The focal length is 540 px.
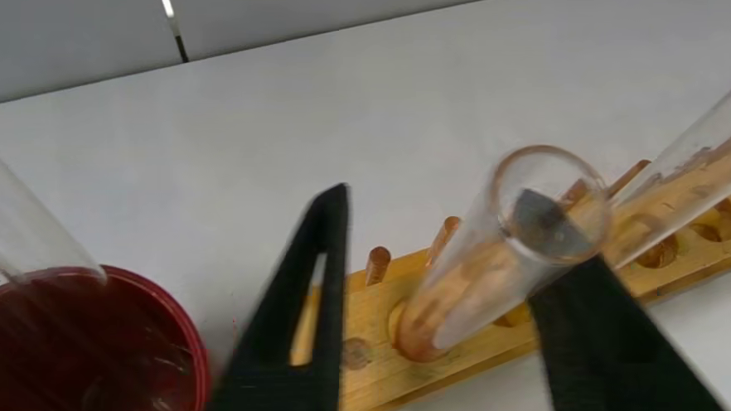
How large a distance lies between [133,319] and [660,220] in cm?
16.7

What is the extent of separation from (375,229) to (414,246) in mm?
22

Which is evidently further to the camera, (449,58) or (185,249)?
(449,58)

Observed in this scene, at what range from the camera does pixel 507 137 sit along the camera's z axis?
0.994 ft

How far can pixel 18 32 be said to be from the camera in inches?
10.26

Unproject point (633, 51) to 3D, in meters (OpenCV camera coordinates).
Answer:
(0.174, -0.100, 0.340)

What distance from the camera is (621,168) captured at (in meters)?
0.298

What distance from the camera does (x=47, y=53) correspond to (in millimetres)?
276

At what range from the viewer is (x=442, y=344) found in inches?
5.68

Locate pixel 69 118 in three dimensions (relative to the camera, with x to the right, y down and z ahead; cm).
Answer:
(-15.7, -4.6, 29.0)

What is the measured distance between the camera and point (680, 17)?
1.173 ft

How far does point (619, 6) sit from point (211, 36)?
0.876 ft

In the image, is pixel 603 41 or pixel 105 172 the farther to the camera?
pixel 603 41

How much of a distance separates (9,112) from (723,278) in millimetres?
389

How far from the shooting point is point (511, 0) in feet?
1.155

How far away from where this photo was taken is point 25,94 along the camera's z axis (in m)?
0.295

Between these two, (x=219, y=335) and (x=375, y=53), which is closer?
(x=219, y=335)
